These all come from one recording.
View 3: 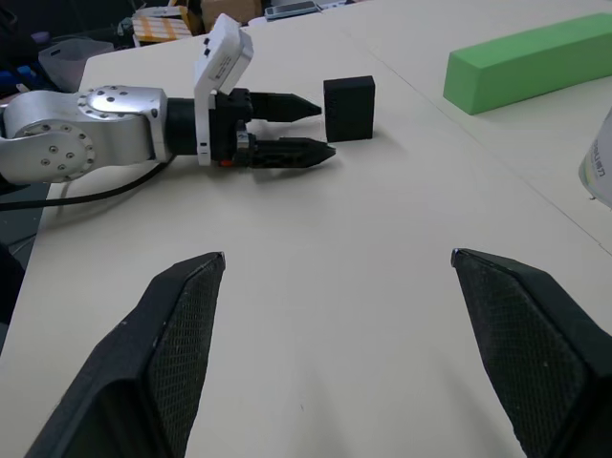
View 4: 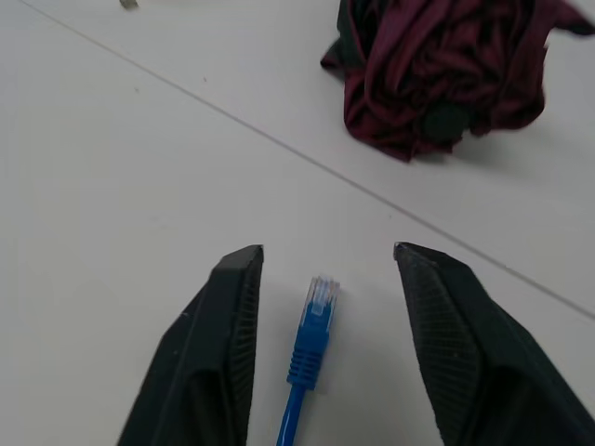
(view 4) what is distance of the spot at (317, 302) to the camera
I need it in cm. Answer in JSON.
{"result_cm": 13.9}
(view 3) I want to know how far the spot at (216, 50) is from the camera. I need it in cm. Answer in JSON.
{"result_cm": 27.1}
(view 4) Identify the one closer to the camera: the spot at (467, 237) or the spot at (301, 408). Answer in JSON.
{"result": "spot at (301, 408)"}
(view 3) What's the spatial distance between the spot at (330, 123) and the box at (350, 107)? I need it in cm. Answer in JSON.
{"result_cm": 2.3}
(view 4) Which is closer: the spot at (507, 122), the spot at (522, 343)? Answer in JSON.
{"result": "spot at (522, 343)"}
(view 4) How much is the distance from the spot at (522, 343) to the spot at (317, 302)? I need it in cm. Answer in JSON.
{"result_cm": 8.3}
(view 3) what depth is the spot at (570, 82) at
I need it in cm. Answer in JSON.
{"result_cm": 38.4}
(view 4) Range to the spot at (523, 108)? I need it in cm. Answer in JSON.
{"result_cm": 17.5}
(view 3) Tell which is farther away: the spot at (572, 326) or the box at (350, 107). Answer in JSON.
{"result": "box at (350, 107)"}
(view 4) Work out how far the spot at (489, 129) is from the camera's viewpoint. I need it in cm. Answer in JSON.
{"result_cm": 18.2}
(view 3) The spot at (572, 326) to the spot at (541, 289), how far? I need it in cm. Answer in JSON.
{"result_cm": 1.0}
